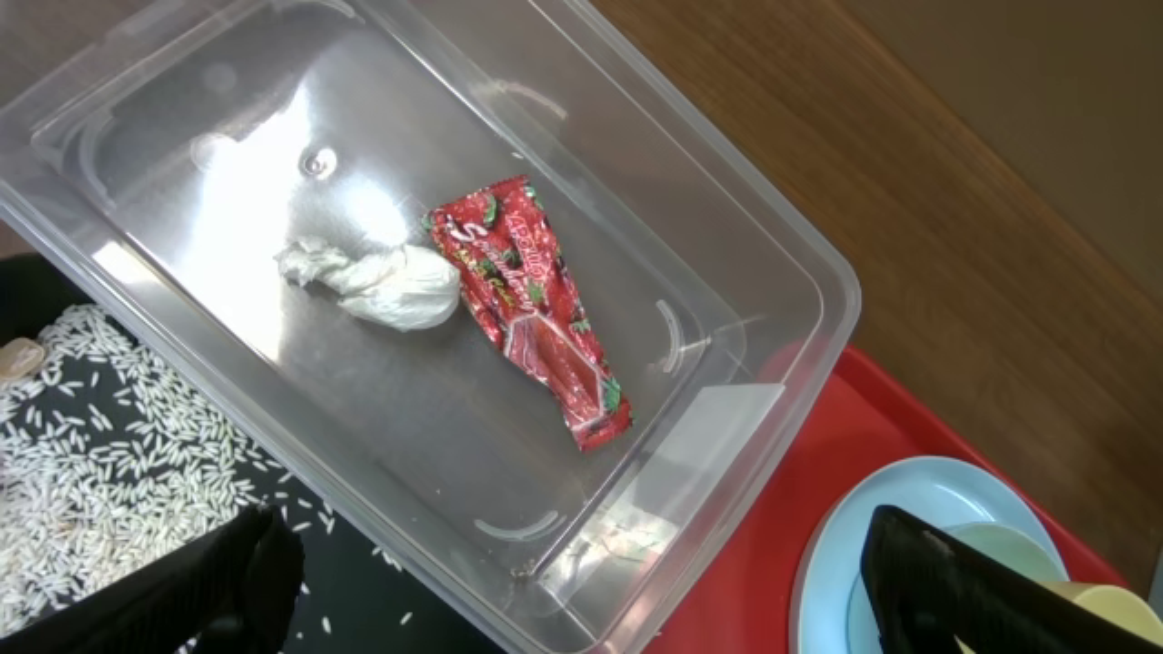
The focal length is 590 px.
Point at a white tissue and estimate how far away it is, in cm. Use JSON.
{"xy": [397, 287], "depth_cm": 24.5}
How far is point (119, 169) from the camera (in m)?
0.260
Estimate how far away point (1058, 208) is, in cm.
43.0
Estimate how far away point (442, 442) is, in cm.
27.2
